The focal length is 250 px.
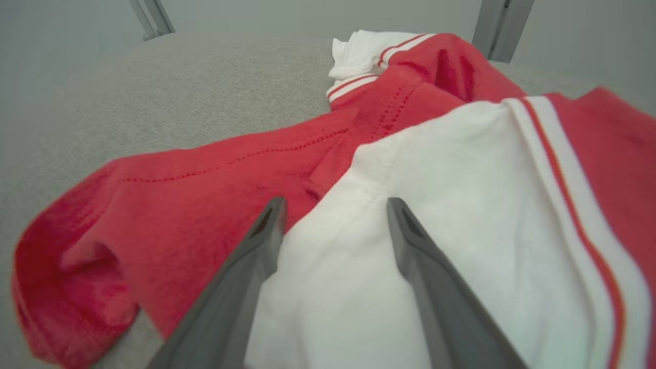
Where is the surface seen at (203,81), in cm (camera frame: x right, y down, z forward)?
(-12.9, -10.4, 25.9)

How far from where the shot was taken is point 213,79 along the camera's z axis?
0.260 m

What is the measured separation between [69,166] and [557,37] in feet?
2.138

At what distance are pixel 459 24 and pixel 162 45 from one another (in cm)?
50.8

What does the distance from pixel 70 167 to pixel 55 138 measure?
7.3 cm

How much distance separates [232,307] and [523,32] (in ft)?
1.887

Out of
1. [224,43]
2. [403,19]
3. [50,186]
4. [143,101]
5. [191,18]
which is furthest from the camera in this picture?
[191,18]

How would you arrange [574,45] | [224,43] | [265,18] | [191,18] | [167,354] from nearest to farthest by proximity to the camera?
1. [167,354]
2. [224,43]
3. [574,45]
4. [265,18]
5. [191,18]

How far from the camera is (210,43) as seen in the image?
1.159 feet

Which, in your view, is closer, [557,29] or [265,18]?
[557,29]

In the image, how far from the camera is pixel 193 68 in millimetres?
290

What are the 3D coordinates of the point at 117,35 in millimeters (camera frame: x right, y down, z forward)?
(-667, -466, 771)

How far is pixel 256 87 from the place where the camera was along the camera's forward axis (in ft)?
0.774

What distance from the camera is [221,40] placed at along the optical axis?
1.162 ft

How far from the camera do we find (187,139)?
191 mm

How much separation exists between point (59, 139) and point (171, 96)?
0.355 ft

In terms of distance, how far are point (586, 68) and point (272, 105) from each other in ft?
1.720

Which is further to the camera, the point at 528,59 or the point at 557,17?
the point at 528,59

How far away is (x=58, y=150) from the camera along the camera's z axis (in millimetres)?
210

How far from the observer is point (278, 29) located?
655 mm

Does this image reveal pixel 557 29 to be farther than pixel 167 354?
Yes

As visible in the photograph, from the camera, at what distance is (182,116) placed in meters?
0.217

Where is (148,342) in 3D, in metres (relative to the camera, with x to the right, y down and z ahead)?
(-0.074, 0.067, 0.102)
